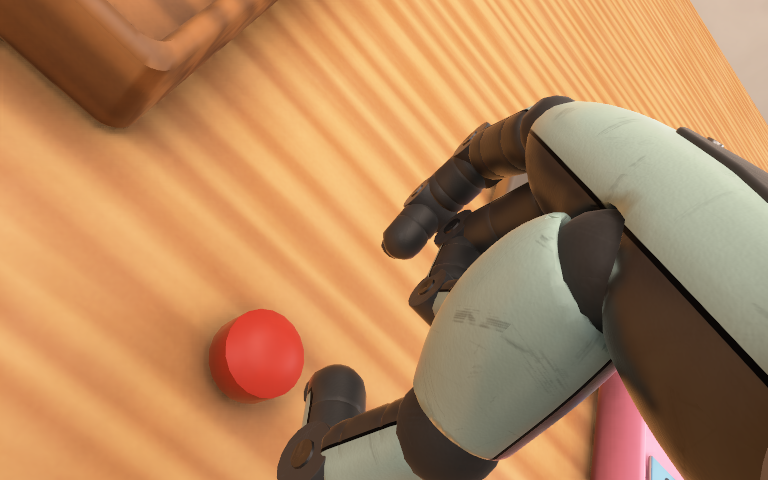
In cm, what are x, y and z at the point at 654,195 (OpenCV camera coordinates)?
(3.5, -0.6, 7.3)

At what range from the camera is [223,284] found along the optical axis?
19.1 cm

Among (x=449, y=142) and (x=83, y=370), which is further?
(x=449, y=142)

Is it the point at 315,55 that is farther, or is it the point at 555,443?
the point at 555,443

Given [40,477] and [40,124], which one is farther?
[40,124]

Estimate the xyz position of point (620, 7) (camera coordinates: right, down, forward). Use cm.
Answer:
(27.5, -27.1, 66.3)

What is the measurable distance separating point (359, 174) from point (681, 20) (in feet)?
2.76

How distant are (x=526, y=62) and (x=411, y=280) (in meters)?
0.25

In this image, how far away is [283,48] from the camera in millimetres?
252

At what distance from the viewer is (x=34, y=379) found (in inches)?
5.73

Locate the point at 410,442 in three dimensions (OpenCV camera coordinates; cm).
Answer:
(0.4, 3.3, 9.3)

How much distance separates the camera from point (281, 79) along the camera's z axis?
0.24 meters

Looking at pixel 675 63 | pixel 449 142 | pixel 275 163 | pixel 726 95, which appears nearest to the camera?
pixel 275 163

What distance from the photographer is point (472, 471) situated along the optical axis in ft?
0.30

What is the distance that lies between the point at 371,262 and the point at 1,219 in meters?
0.13

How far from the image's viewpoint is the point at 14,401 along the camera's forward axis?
0.463ft

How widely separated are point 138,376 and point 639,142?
144 mm

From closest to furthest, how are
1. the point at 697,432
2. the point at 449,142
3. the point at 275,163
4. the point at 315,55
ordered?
the point at 697,432
the point at 275,163
the point at 315,55
the point at 449,142

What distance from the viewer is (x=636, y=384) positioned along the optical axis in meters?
0.07

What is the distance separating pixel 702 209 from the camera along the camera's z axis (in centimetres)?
6.7

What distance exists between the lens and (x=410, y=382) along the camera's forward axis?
233 millimetres
